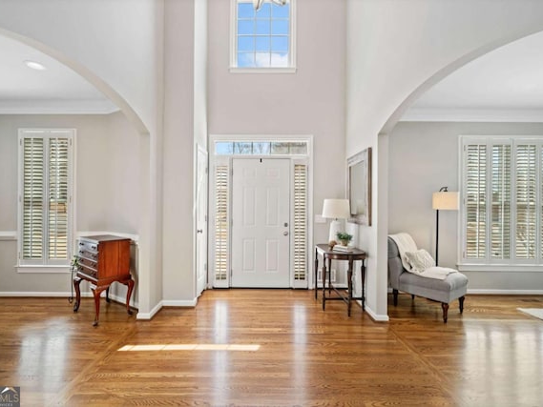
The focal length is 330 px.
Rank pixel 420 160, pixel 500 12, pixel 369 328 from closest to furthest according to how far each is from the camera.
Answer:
1. pixel 500 12
2. pixel 369 328
3. pixel 420 160

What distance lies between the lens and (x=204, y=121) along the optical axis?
513cm

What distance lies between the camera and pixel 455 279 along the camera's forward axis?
410 cm

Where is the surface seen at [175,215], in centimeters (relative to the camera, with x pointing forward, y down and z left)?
(433, 16, 127)

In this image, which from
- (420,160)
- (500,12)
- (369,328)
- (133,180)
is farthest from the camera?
(420,160)

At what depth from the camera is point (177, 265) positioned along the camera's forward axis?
4.34 meters

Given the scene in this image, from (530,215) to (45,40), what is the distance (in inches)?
249

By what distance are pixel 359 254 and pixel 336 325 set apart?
35.4 inches

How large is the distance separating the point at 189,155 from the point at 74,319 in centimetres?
238

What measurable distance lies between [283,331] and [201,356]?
97cm

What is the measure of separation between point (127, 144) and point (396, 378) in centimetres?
408

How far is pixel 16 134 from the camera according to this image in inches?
187

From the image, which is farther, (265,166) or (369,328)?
(265,166)

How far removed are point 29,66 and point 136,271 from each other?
2.60 metres

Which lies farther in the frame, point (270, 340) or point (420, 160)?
point (420, 160)

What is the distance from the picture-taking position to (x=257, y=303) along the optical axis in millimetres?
4540

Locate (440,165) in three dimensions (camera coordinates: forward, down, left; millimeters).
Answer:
(5188, -591, -2608)

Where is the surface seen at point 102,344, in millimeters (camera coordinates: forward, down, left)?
(3151, 1356, 1623)

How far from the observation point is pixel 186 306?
431cm

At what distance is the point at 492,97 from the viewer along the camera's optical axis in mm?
4611

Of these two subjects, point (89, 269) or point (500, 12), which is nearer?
point (500, 12)

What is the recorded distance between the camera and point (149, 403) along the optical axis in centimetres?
224

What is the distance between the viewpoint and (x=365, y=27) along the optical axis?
441 cm
